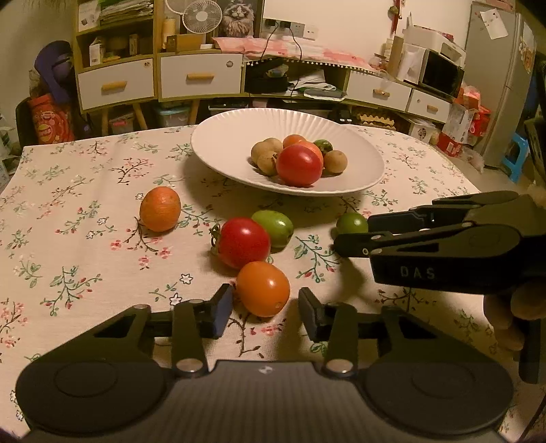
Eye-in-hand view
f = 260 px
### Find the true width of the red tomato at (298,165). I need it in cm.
approximately 3.6 cm

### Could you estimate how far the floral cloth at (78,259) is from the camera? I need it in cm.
approximately 16.7 cm

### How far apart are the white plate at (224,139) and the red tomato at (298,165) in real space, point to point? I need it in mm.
approximately 114 mm

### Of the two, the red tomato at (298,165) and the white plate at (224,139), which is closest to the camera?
the red tomato

